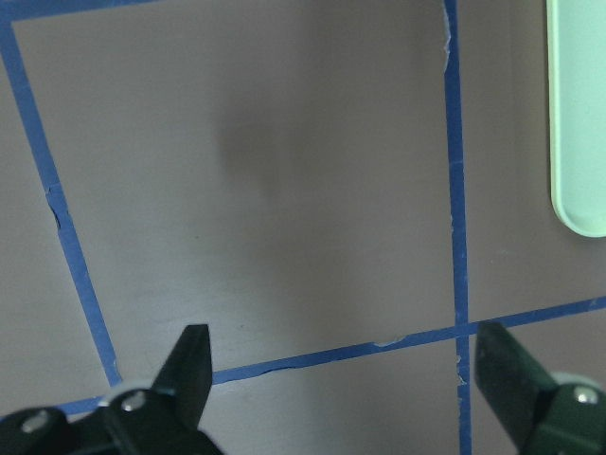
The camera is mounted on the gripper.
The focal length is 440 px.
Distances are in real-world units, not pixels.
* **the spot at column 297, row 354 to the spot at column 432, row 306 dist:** 9.9 cm
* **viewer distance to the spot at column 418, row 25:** 25.3 cm
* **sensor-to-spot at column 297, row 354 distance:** 30.4 cm
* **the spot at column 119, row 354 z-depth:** 28.9 cm
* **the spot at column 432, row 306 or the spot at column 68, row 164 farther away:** the spot at column 432, row 306
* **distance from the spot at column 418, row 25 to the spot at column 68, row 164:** 21.5 cm
